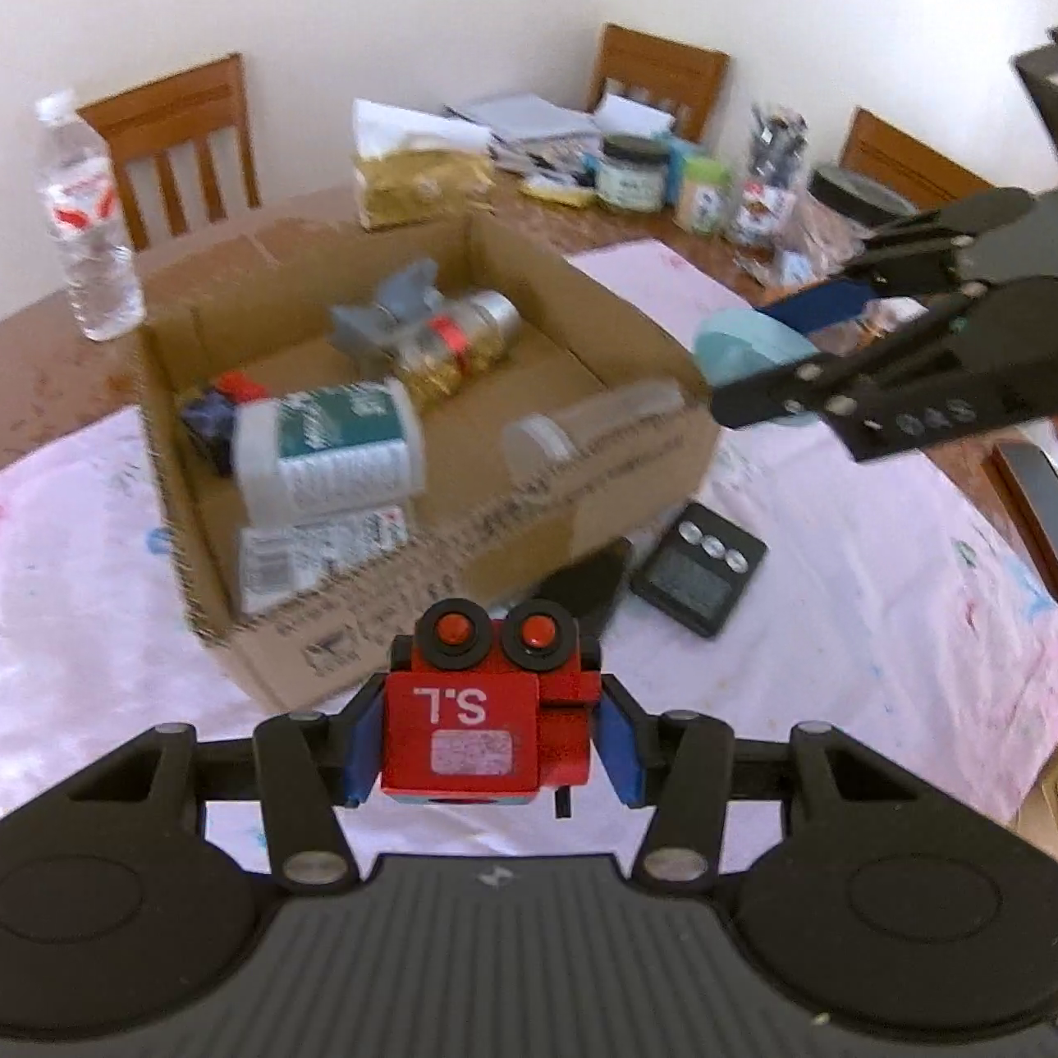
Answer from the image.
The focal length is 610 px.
If the image is rotated 180 degrees, which side of the black timer does the white bottle at x=326, y=451 end up on: right or left? Answer: Right
To reach the black timer from the image centre, should the gripper move away from or towards the image's right edge? Answer: Towards
Would a hand coming straight in from the right edge of the frame pass the red toy car's horizontal position before reaching the white bottle at x=326, y=451's? Answer: Yes
With the camera held level facing south, which way from centre lies the blue case at x=744, y=341, west or east? Answer: West
Would the red toy car need a longer hook than the black timer to pull it in to the camera? Answer: No
